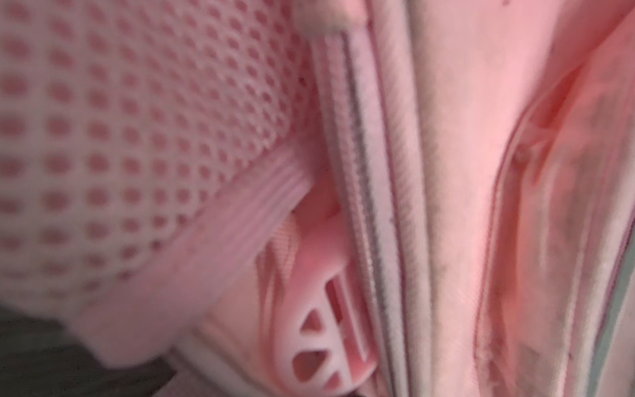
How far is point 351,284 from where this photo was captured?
78mm

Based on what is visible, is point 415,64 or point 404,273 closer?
point 415,64

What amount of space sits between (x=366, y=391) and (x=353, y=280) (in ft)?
0.099

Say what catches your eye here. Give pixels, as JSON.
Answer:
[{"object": "large soft pink fabric backpack", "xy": [444, 190]}]

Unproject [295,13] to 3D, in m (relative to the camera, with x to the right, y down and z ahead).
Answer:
(-0.003, -0.025, 0.055)

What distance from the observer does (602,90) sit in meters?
0.087

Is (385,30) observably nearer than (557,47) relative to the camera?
Yes

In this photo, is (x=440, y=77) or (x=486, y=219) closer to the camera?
(x=440, y=77)

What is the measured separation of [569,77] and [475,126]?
0.040m

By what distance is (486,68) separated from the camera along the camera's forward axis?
6.9cm

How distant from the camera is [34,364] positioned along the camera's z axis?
67 mm

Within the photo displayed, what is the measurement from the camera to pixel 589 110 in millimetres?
86

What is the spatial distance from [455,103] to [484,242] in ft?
0.129

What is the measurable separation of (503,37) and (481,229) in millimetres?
39

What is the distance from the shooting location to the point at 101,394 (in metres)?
0.075

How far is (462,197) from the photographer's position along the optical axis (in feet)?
0.244

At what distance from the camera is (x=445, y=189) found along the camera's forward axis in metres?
0.071

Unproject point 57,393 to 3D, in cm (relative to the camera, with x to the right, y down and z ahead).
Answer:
(-5.1, 3.6, 7.0)
